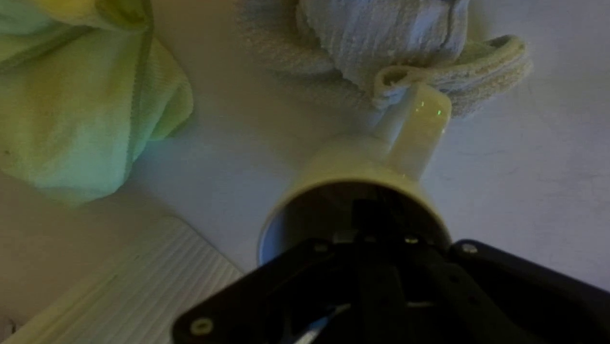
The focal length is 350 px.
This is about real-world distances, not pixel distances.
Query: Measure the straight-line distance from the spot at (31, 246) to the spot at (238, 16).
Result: around 29 cm
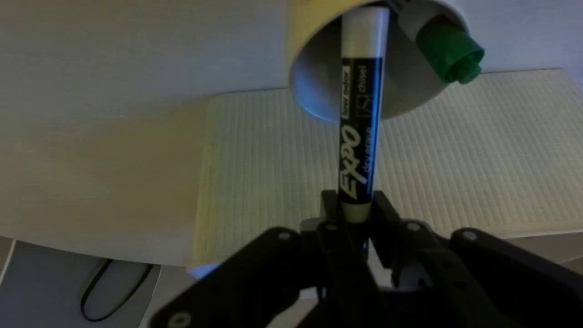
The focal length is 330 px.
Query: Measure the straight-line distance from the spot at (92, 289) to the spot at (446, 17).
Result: around 120 cm
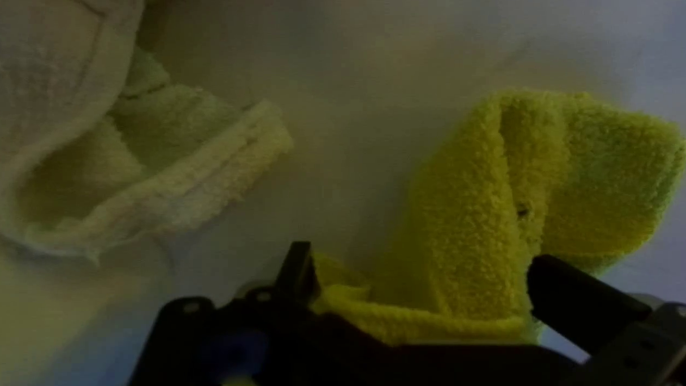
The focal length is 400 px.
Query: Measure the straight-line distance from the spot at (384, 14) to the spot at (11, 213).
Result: around 13 cm
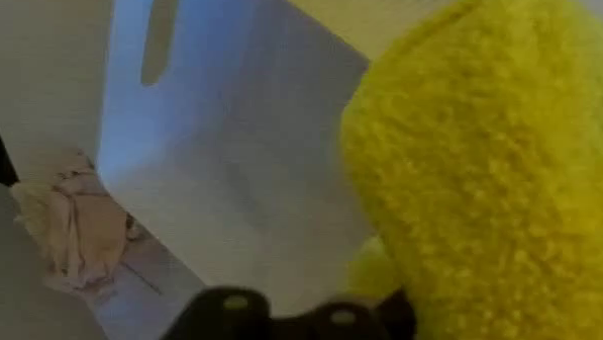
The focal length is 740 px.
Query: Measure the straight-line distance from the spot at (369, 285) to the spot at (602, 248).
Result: around 4 cm
